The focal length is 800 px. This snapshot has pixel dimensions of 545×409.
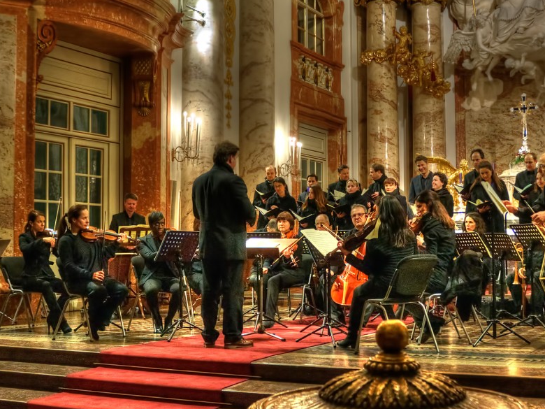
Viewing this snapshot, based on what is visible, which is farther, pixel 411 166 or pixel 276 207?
pixel 411 166

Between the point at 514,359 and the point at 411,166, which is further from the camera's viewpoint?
the point at 411,166

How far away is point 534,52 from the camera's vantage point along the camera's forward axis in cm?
1670

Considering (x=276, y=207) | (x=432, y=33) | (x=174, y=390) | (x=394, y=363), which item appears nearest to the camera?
(x=394, y=363)

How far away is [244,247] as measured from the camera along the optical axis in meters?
7.29

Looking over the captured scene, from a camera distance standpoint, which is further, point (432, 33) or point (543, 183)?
point (432, 33)

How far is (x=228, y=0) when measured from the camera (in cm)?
1407

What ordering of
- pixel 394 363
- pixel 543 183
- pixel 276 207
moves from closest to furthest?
pixel 394 363 < pixel 543 183 < pixel 276 207

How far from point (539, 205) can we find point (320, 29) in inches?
418

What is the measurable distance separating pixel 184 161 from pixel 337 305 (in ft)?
16.8

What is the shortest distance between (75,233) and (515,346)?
453cm

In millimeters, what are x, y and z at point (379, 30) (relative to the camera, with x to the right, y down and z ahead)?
(2343, -3800, 17258)

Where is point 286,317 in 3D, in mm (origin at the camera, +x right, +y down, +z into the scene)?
(188, 1464, 10396)

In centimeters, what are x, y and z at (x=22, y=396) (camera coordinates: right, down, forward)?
(-200, 153, 645)

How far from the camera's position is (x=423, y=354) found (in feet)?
21.4

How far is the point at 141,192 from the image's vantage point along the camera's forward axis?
1238 centimetres

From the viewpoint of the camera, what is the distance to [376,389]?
5.27 ft

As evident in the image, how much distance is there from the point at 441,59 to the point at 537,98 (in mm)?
2301

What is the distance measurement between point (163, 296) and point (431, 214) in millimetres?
5490

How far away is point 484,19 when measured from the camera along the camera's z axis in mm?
17028

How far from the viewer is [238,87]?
14.4 meters

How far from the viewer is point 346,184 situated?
10729 millimetres

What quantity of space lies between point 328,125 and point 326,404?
15.6 metres
